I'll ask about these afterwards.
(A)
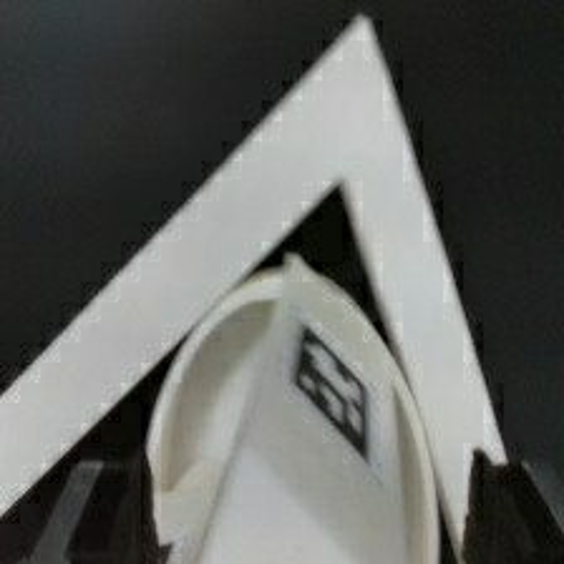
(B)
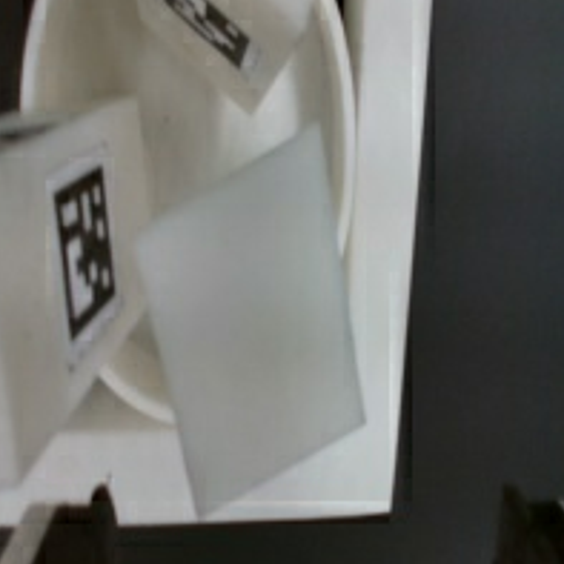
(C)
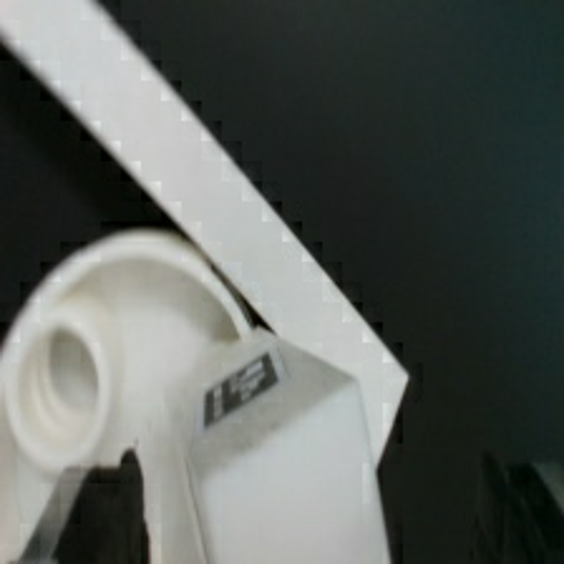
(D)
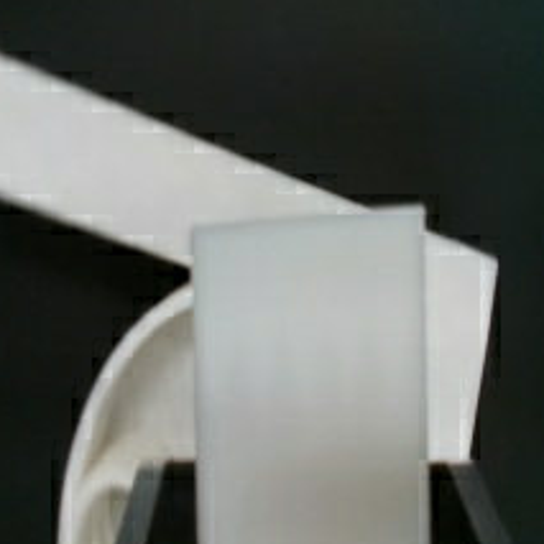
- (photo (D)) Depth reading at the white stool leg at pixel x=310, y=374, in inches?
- 2.6 in
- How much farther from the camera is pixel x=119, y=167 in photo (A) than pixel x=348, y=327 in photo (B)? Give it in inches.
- 2.8 in
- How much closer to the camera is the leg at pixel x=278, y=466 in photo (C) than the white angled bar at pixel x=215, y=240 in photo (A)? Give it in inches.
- 1.7 in
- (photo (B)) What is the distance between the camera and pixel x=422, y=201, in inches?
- 6.9 in
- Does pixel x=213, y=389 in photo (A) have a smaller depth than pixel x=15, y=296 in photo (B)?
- nope
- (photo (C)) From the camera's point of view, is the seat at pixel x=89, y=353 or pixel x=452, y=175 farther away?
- pixel x=452, y=175
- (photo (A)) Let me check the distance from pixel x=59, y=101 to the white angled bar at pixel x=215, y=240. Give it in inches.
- 3.1 in
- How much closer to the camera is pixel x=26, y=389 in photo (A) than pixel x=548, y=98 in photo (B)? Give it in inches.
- 1.6 in
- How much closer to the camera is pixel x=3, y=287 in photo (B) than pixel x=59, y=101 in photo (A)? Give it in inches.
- 2.9 in
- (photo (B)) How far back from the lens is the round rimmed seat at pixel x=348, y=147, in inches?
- 5.6 in
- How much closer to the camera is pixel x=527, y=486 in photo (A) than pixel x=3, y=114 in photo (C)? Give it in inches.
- 3.1 in
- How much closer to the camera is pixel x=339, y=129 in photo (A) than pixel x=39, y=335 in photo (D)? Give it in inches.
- 1.0 in
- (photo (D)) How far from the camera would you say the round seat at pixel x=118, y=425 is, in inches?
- 5.6 in
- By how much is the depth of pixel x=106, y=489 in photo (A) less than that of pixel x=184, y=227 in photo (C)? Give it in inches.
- 2.5 in
